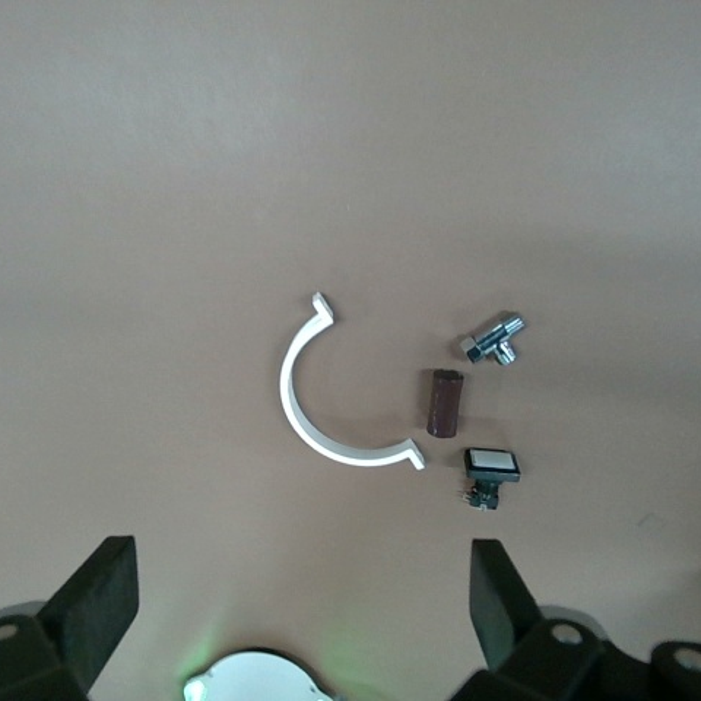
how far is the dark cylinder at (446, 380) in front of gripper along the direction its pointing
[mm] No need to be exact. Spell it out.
three hundred sixty-seven millimetres
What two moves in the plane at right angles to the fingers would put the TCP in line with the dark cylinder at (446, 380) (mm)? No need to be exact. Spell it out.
one hundred nine millimetres to the right, then eight millimetres up
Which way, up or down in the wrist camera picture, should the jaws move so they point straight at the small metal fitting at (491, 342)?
up
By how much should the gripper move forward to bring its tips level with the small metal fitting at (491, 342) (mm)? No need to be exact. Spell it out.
three hundred sixty millimetres
